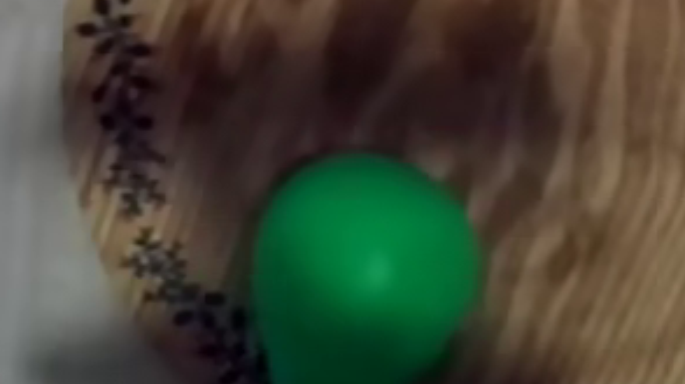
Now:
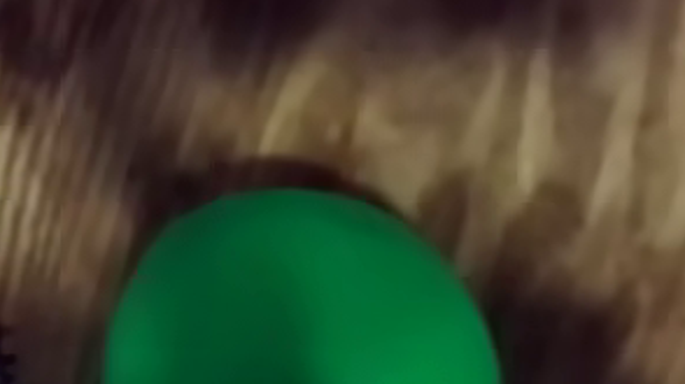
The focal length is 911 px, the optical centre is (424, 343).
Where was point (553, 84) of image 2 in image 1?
[524, 112]
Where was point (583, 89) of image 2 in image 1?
[543, 113]
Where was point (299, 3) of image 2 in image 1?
[377, 59]
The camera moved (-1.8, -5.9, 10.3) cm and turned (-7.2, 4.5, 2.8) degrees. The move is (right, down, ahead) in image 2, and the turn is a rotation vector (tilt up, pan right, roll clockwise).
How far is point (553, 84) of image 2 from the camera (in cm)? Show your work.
Same point in image 1: (524, 112)
Lens distortion: too large to triangulate
Estimated depth ≈ 16.3 cm
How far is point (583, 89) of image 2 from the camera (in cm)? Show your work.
Same point in image 1: (543, 113)
Lens distortion: too large to triangulate
Estimated depth ≈ 16.4 cm
